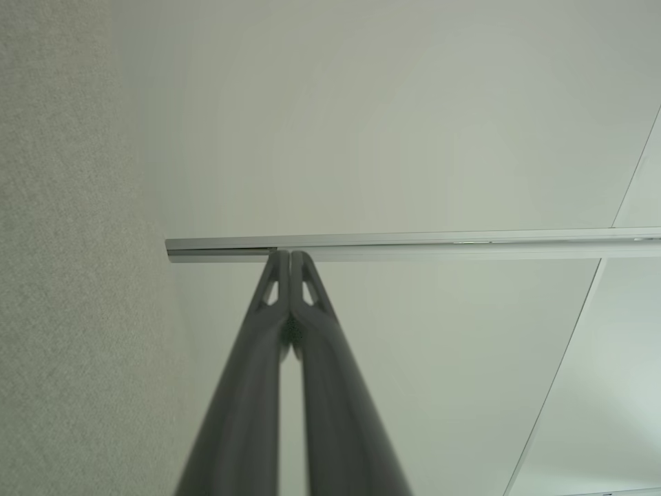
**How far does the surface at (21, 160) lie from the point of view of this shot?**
Approx. 6.8 in.

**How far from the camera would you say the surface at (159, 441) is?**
Approx. 13.4 in.

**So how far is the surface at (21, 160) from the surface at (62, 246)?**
Approx. 2.3 in.

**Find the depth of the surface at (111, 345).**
Approx. 10.1 in.

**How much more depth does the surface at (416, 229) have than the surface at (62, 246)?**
Approx. 21.4 in.

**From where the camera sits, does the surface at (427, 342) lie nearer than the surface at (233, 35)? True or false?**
False.

